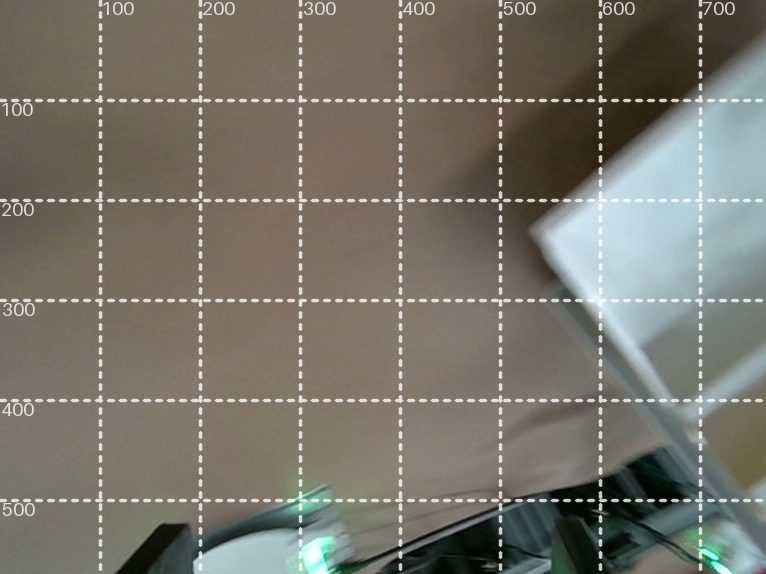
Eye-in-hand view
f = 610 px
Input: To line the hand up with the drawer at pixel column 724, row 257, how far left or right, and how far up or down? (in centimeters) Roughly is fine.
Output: Translate 23 centimetres to the right and 7 centimetres up.
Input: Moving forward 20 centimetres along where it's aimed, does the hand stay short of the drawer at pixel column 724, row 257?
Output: yes
